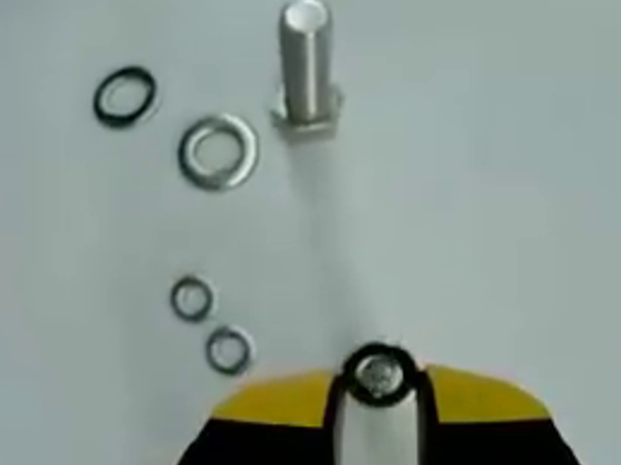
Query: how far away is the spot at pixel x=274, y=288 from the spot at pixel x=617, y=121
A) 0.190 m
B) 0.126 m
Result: A)
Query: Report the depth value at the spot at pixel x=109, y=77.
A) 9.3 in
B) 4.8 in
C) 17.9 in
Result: A)
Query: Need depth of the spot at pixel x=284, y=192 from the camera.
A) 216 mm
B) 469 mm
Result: A)
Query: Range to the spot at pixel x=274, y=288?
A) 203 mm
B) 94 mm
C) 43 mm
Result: A)
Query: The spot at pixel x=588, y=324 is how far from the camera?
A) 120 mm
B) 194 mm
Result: B)
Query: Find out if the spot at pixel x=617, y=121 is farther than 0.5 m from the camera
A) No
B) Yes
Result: A)
